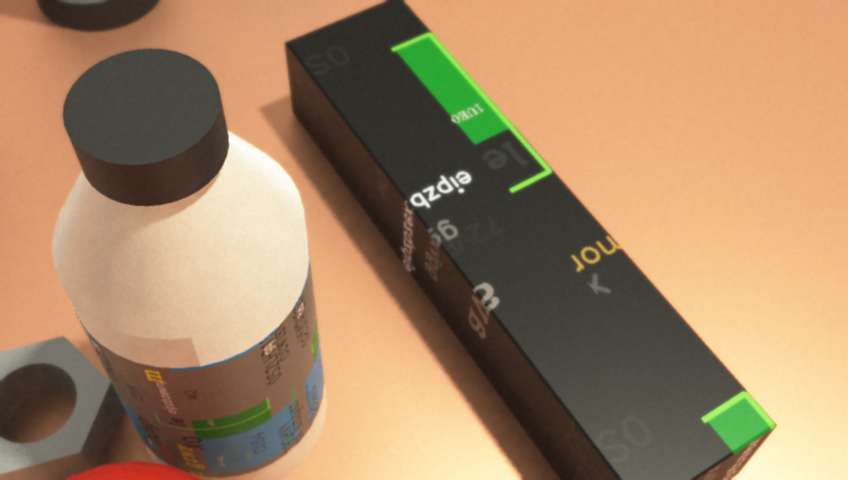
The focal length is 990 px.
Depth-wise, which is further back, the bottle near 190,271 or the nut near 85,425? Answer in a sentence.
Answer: That's the nut.
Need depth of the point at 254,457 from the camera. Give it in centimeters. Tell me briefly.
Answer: Depth: 27.2 centimeters.
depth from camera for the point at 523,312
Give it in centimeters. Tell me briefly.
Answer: Around 28.5 centimeters.
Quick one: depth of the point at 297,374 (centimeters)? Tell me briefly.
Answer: Approximately 25.6 centimeters.
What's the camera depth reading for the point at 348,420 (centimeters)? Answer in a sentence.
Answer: It's 30.5 centimeters away.
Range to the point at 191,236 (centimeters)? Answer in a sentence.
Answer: The depth is 20.2 centimeters.
